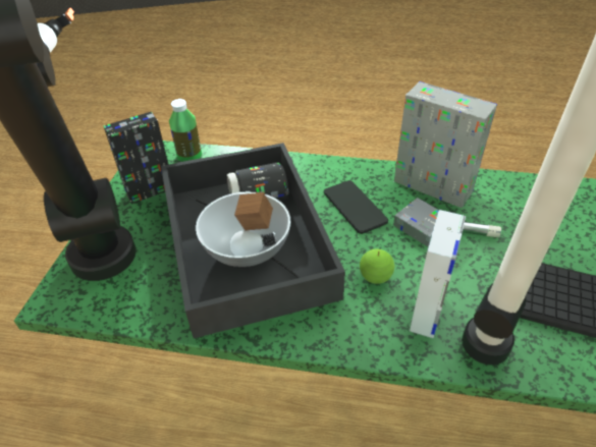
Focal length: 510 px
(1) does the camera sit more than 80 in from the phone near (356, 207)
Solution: Nope
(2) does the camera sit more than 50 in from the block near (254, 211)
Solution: Nope
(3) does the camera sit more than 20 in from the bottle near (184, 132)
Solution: Yep
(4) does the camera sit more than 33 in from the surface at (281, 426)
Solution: Yep
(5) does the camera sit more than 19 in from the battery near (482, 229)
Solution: Yep
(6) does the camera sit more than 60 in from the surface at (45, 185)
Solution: Nope
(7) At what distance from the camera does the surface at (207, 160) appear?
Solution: ~41.7 in
